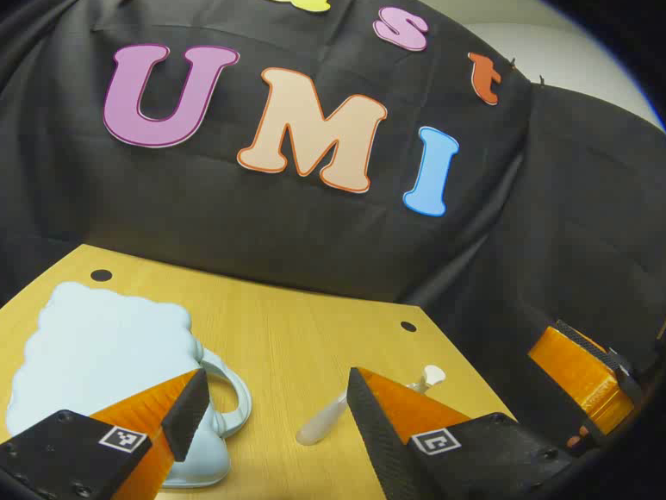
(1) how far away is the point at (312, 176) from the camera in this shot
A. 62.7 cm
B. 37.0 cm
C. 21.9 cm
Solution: A.
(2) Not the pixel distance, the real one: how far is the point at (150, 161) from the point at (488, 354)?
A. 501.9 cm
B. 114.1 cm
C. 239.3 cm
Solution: B.
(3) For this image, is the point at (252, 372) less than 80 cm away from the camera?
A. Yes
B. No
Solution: A.
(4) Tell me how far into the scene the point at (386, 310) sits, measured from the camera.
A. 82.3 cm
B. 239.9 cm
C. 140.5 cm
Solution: A.
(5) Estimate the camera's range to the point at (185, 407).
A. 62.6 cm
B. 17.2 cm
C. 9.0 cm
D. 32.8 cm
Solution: C.
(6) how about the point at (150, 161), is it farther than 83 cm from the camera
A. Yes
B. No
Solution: B.
